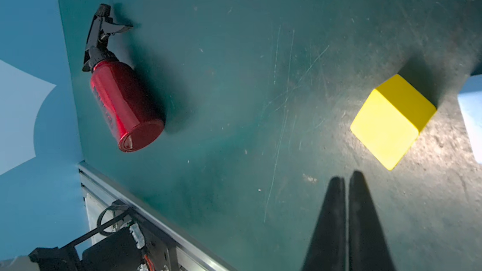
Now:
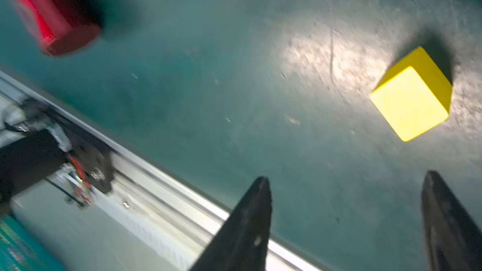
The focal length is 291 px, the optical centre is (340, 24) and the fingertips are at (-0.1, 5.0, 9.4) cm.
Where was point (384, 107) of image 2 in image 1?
[364, 140]
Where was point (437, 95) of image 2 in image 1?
[407, 114]
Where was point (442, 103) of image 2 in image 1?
[413, 121]
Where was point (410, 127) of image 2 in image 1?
[390, 154]
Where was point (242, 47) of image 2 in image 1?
[262, 114]
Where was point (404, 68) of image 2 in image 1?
[371, 94]
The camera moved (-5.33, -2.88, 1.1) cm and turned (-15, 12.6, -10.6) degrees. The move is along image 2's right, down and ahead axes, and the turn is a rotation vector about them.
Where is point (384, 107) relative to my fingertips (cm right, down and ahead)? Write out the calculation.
Same point in image 1: (364, 140)
Lens distortion: small
With the camera's turn undone = (364, 140) rotated by (15, -12.6, 10.6) degrees = (286, 56)
Parallax in x = 286 - 384 = -98 px
Pixels from centre = 286 - 340 = -54 px
Depth = (focal length · move right - pixels from centre · move ahead) / parallax = (291 · (-5.33) - (-54) · 1.1) / (-98) = (-1551.03 - (-59.4)) / (-98) = -1491.63 / (-98) = 15.2 cm
Right of the camera ≈ 2.3 cm
Down from the camera ≈ 4.1 cm
From the fingertips = (right, down, depth) - fingertips = (2.3, 4.1, 15.2) - (-0.1, 5.0, 9.4) = (2.4, -0.9, 5.8) cm
Between the fingers? no
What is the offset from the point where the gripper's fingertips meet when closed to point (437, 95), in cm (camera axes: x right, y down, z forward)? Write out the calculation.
Same point in image 1: (407, 114)
Lens distortion: small
With the camera's turn undone = (407, 114) rotated by (15, -12.6, 10.6) degrees = (331, 38)
Parallax in x = 331 - 437 = -106 px
Pixels from centre = 331 - 340 = -9 px
Depth = (focal length · move right - pixels from centre · move ahead) / parallax = (291 · (-5.33) - (-9) · 1.1) / (-106) = (-1551.03 - (-9.9)) / (-106) = -1541.13 / (-106) = 14.5 cm
Right of the camera ≈ 4.9 cm
Down from the camera ≈ 3.3 cm
From the fingertips = (right, down, depth) - fingertips = (4.9, 3.3, 14.5) - (-0.1, 5.0, 9.4) = (5.0, -1.7, 5.1) cm
Between the fingers? no
